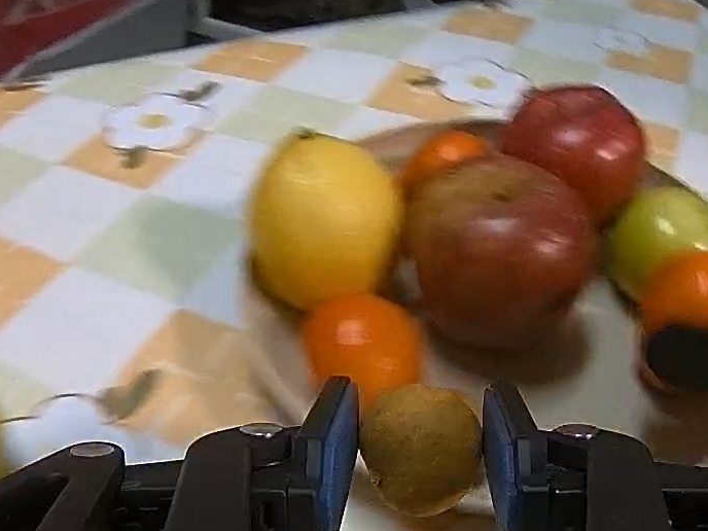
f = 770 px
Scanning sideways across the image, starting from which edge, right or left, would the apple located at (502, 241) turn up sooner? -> Right
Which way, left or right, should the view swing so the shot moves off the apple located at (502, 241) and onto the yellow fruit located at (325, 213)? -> Left
